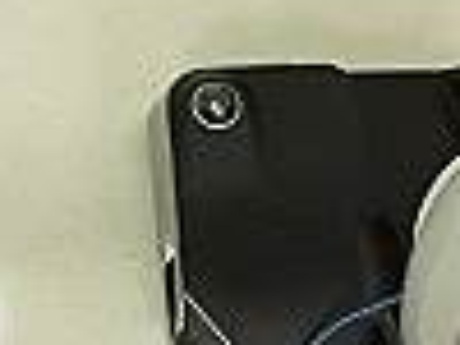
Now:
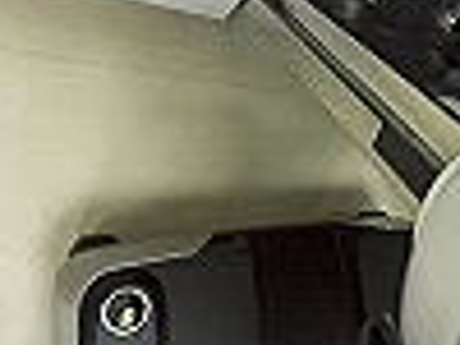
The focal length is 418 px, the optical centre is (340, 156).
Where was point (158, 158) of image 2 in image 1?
[241, 40]
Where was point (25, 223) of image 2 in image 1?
[122, 99]
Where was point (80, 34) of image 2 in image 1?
out of view
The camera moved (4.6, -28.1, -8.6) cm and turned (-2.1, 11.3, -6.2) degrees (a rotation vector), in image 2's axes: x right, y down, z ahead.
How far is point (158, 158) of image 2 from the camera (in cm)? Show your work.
Match in image 1: (241, 40)
Lens distortion: small
With the camera's turn undone = (241, 40) rotated by (2.1, -11.3, 6.2) degrees = (162, -1)
Shift in y = -1 − 158 = -159 px
Pixels from centre = -1 − 156 = -157 px
Depth = (focal length × move down − pixels from centre × move ahead) / shift = (418 × (-28.1) − (-157) × (-8.6)) / (-159) = (-11745.8 − 1350.2) / (-159) = -13096 / (-159) = 82.4 cm
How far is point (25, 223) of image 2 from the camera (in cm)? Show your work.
Match in image 1: (122, 99)
Lens distortion: small
With the camera's turn undone = (122, 99) rotated by (2.1, -11.3, 6.2) degrees = (11, 43)
Shift in y = 43 − 223 = -180 px
Pixels from centre = 43 − 156 = -113 px
Depth = (focal length × move down − pixels from centre × move ahead) / shift = (418 × (-28.1) − (-113) × (-8.6)) / (-180) = (-11745.8 − 971.8) / (-180) = -12717.6 / (-180) = 70.7 cm
